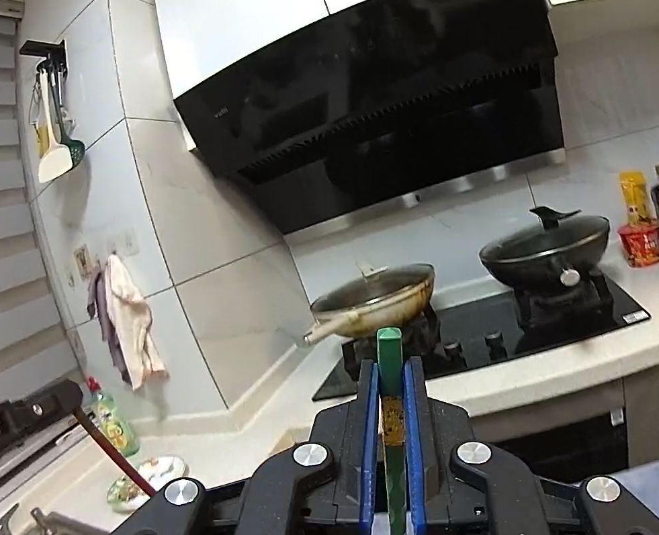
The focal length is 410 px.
How far is it from point (452, 150) over to point (410, 77), in centimeters? Number only.
=> 28.7
Camera distance of point (410, 77), in centimeters? Number only.
=> 83.1
In this picture, how far from the camera is point (60, 461), in centimeters? Number only.
=> 84.9
how far away is point (452, 150) from the camera in this shot
I need it in centimeters. Number only.
=> 104.9
In this image, which is closer: point (135, 233) or point (505, 195)?
=> point (135, 233)
Give the depth of point (574, 290) relative to the camera. I need it in centimeters. Number only.
=> 84.5
What is the depth value of point (170, 442), in centimeters? Number only.
=> 95.0
